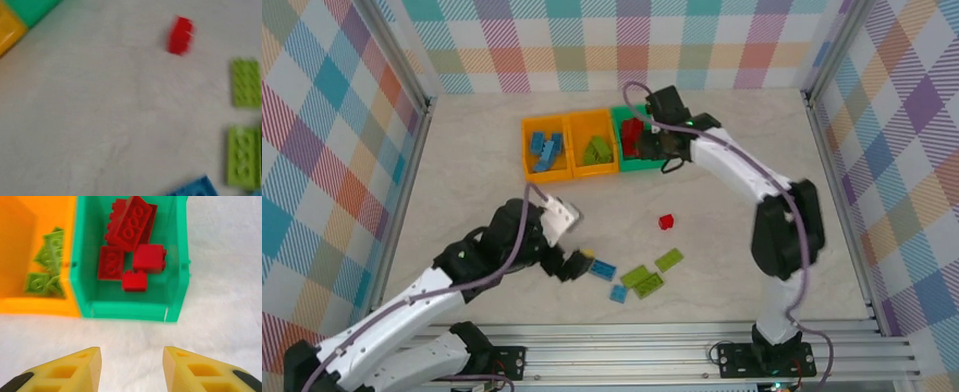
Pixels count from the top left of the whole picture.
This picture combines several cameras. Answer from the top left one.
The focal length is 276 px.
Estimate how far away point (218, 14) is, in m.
0.369
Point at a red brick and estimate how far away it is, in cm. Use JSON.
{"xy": [179, 34], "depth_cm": 31.3}
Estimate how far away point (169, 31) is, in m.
0.355
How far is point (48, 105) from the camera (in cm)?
30.8
